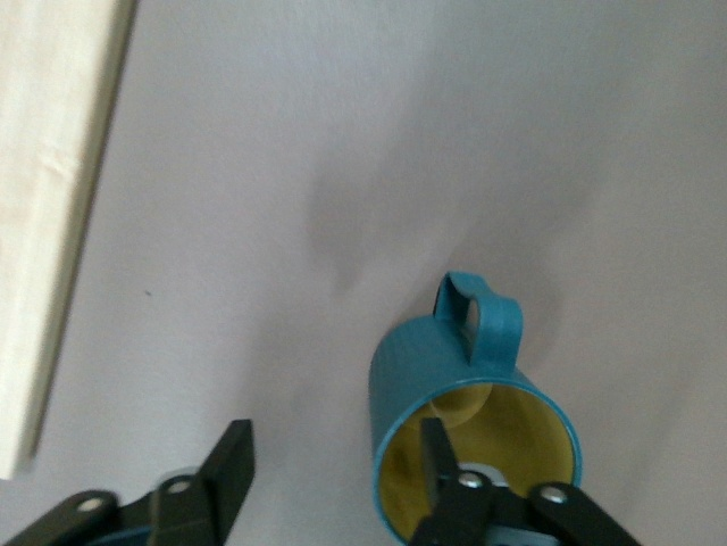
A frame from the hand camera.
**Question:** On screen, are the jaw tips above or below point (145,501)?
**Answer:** Above

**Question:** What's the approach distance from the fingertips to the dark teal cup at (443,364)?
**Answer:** 1.1 centimetres

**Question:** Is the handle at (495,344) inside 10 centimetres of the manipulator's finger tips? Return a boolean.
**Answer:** True

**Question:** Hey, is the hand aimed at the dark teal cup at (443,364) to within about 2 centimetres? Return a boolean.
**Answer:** False

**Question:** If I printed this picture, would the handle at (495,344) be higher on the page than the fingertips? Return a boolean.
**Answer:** True

